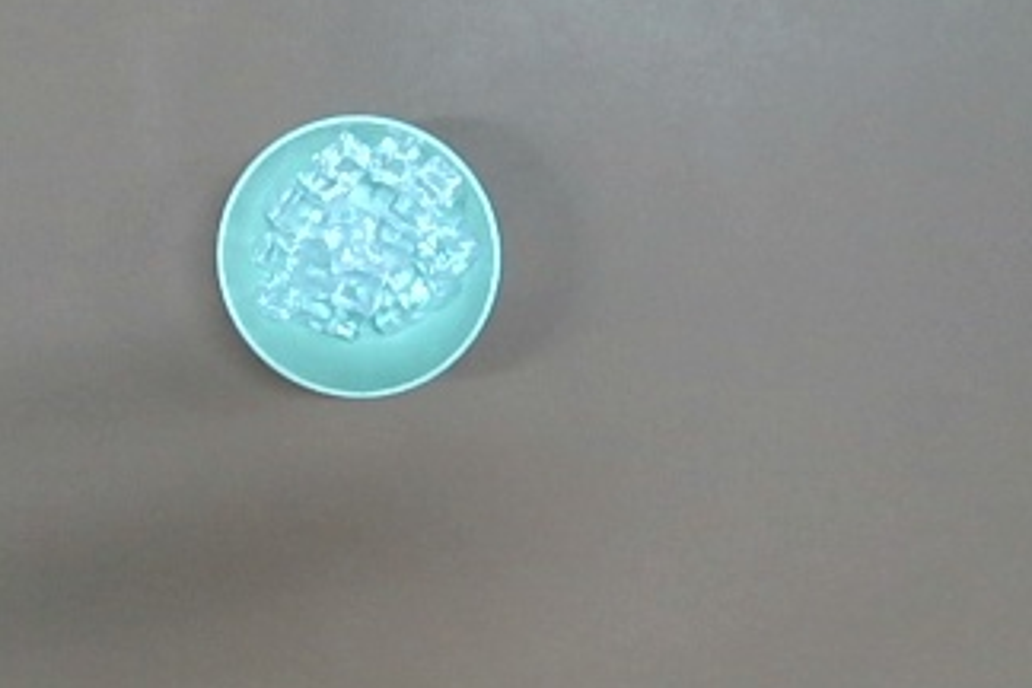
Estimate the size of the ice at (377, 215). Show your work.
True size ≈ 10.7 cm
Edge pixels: (336, 339), (404, 137)
Size in the image = sqrt((404 - 336)^2 + (339 - 137)^2) = 213 px
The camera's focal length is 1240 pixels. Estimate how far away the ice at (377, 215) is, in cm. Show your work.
Depth = focal length * true size / size in the image = 1240 * 10.7 / 213 = 62.3 cm
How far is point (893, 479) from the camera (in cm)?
65.0
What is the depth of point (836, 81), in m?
0.619
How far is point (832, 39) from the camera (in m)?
0.616
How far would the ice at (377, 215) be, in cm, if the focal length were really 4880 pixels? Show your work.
Depth = focal length * true size / size in the image = 4880 * 10.7 / 213 = 245.1 cm
